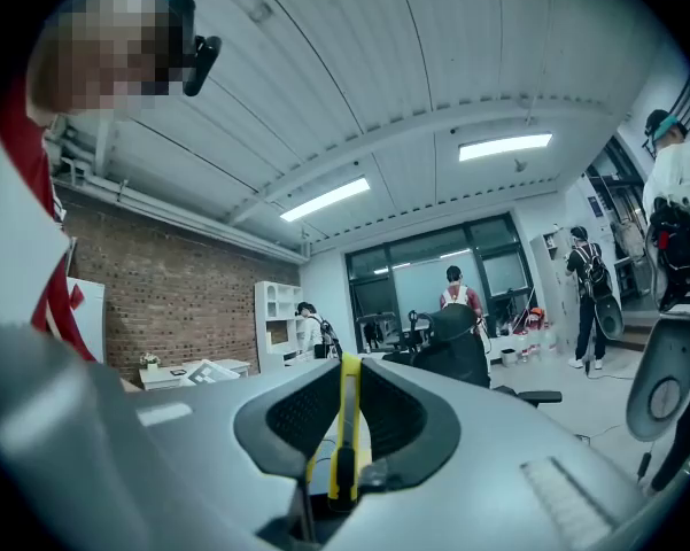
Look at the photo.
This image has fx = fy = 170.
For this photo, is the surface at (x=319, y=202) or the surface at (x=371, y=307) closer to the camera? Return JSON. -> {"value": "surface at (x=319, y=202)"}
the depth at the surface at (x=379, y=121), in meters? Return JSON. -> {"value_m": 1.30}
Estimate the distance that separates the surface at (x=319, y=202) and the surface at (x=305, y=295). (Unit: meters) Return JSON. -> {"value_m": 2.37}
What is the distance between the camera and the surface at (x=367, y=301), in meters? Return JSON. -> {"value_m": 3.54}
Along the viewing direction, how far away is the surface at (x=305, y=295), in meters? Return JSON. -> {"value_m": 3.82}
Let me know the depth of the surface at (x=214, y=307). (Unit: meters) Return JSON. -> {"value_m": 2.15}
